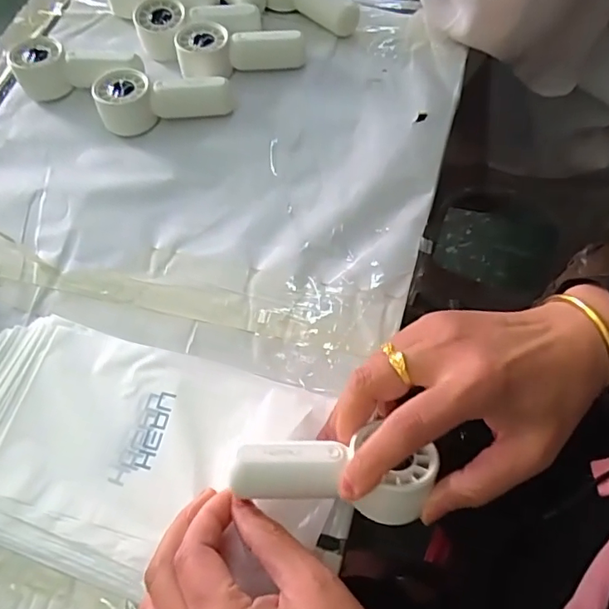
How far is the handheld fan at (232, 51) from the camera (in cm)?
47.7
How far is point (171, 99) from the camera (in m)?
0.437
